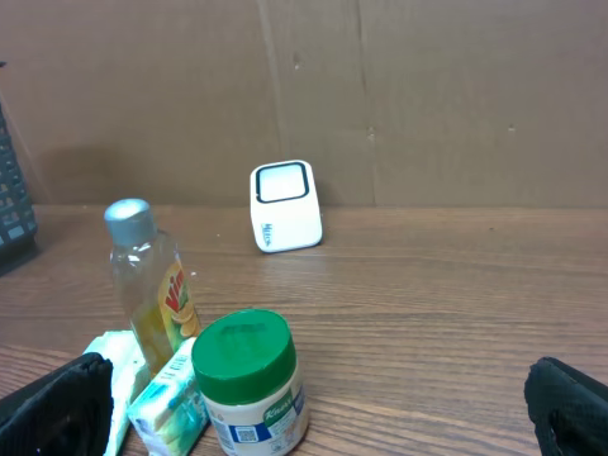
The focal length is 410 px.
Tell me how far into the scene the spot at 98,110 sits, measured from the camera. Tell me briefly.
Roughly 779 millimeters.
the depth at the spot at 224,175? Tell me briefly.
Its depth is about 736 millimeters.
From where this photo was taken, how far away is the spot at 43,71? Tell me briefly.
It's about 786 millimeters away.
